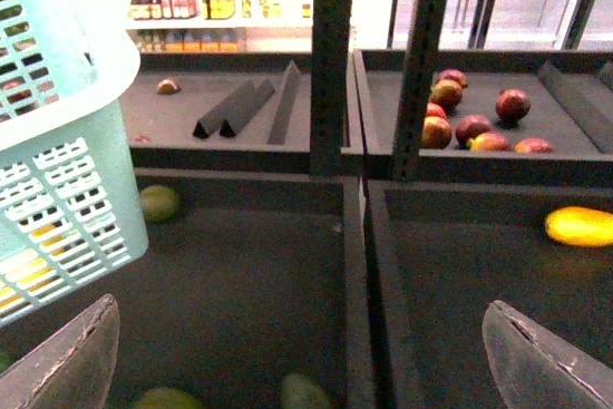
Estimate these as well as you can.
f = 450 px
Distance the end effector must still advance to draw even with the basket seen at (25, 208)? approx. 17 cm
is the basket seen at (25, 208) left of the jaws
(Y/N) Y
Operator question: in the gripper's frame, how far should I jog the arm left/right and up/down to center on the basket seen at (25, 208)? left 16 cm, down 7 cm
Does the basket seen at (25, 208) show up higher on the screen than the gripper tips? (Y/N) Y
